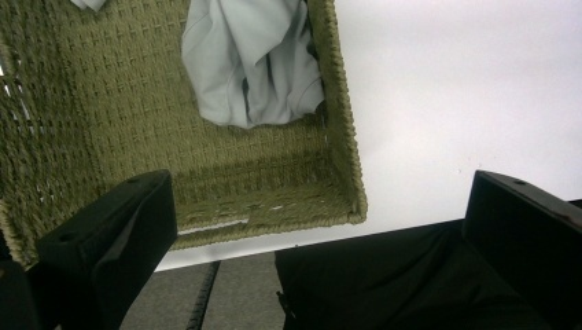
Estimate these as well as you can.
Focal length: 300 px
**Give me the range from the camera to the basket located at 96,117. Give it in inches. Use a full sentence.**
Relative to the camera, the basket located at 96,117 sits at a depth of 12 in.

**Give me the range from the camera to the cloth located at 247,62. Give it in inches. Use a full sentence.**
Relative to the camera, the cloth located at 247,62 sits at a depth of 9 in.

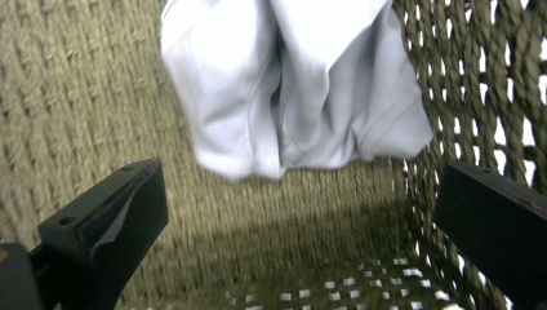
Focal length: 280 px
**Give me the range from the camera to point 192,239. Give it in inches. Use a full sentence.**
Relative to the camera, point 192,239 sits at a depth of 7 in.

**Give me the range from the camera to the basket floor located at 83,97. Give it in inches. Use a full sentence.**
Relative to the camera, the basket floor located at 83,97 sits at a depth of 6 in.

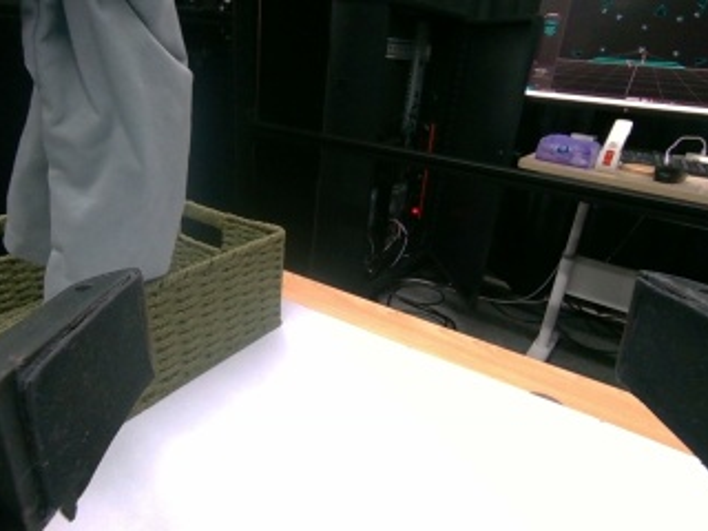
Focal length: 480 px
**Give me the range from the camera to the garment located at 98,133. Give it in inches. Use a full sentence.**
Relative to the camera, the garment located at 98,133 sits at a depth of 11 in.

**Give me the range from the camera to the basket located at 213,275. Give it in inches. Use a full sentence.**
Relative to the camera, the basket located at 213,275 sits at a depth of 18 in.

